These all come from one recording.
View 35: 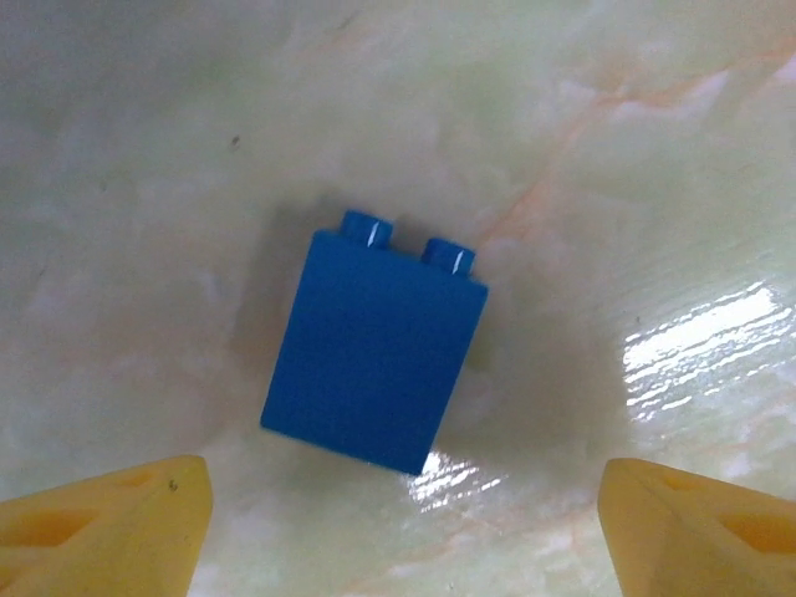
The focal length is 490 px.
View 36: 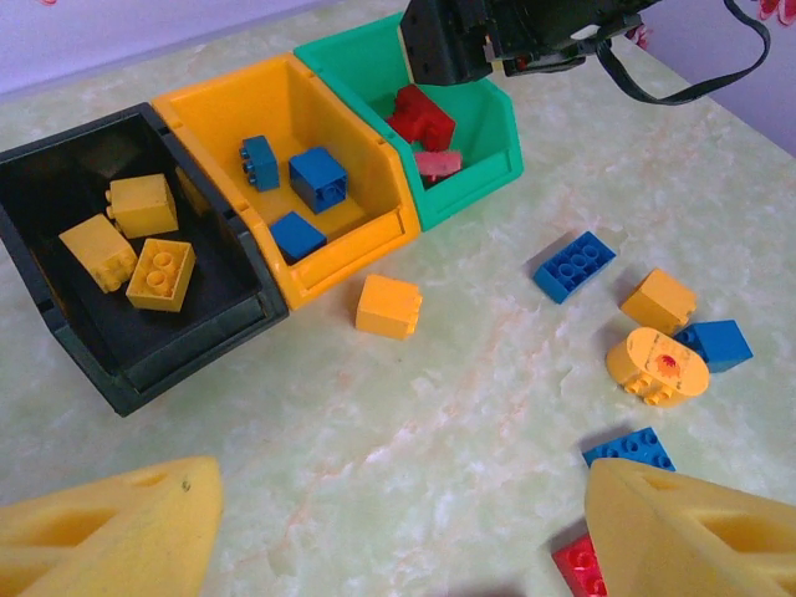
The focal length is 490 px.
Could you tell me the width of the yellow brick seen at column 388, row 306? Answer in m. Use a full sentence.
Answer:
The span of the yellow brick seen at column 388, row 306 from edge to edge is 0.044 metres.
